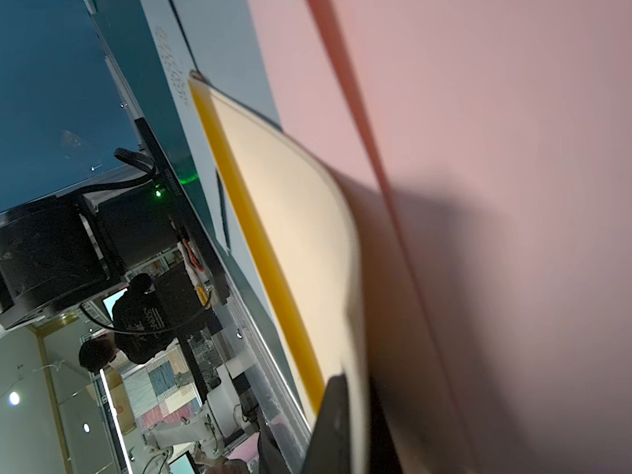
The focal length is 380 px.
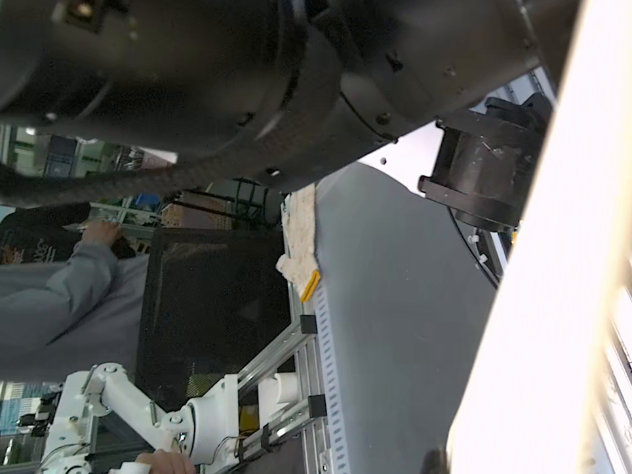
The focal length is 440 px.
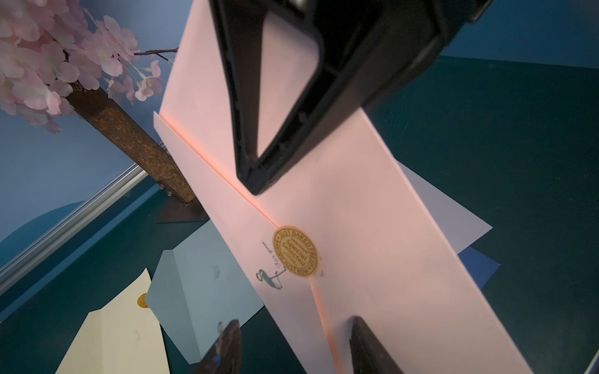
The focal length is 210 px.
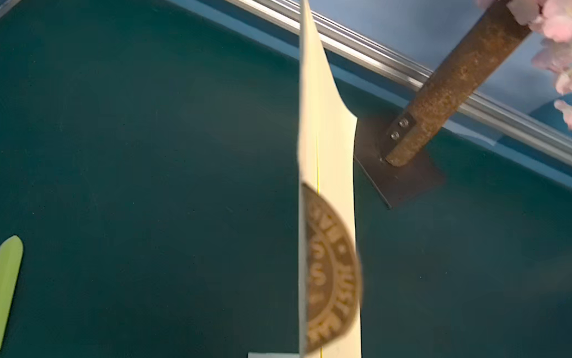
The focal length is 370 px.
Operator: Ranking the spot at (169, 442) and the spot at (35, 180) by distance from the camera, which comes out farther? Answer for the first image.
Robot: the spot at (169, 442)
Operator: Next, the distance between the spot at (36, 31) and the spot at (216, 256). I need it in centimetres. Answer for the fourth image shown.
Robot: 31.7 cm
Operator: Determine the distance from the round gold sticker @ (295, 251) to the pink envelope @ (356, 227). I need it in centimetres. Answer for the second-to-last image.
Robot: 3.9 cm
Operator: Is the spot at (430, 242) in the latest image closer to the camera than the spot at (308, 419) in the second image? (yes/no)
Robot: yes
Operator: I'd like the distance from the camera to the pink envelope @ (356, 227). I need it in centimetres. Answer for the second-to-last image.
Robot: 8.3 cm
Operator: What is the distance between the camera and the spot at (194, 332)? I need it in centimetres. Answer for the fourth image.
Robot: 31.5 cm
